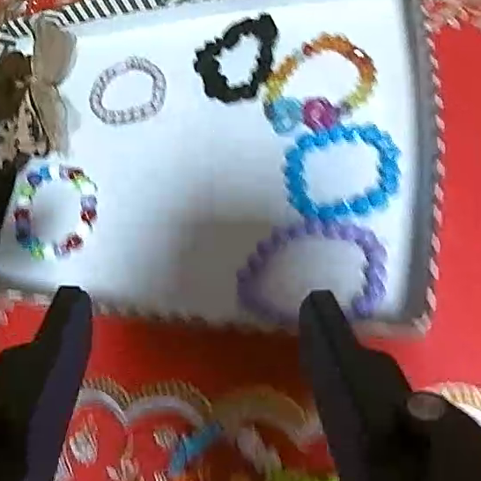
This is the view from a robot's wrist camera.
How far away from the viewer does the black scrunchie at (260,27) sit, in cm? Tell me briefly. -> 35.0 cm or so.
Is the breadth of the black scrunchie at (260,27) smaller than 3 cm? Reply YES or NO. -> NO
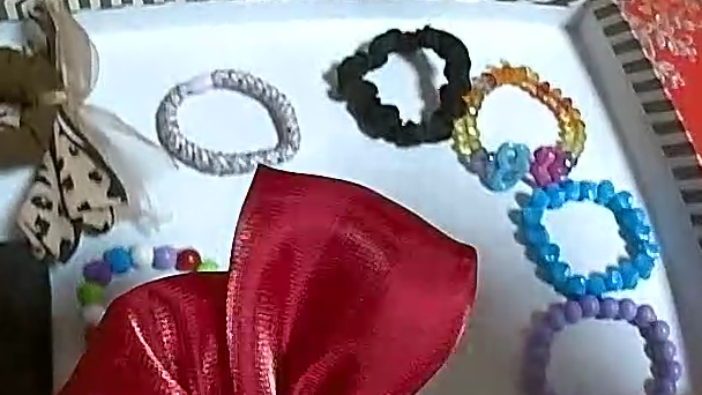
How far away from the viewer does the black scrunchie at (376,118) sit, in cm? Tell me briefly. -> 30.4 cm or so.
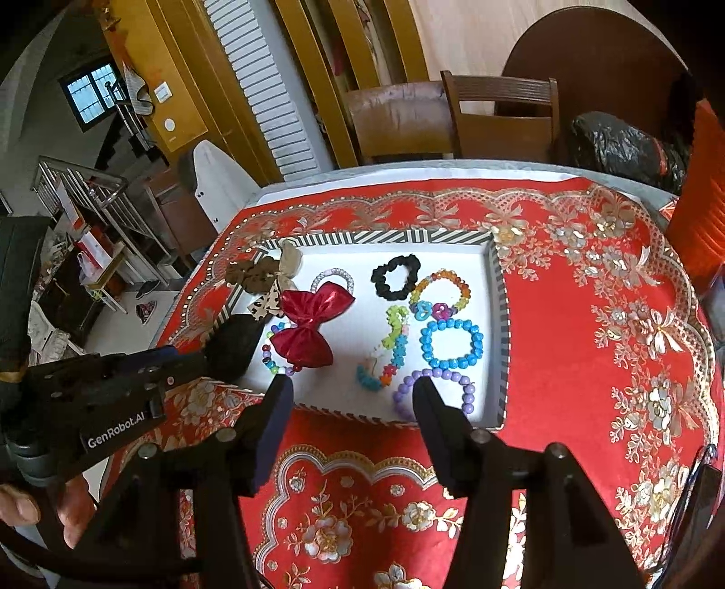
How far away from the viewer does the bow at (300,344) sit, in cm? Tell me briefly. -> 28.5 cm or so.
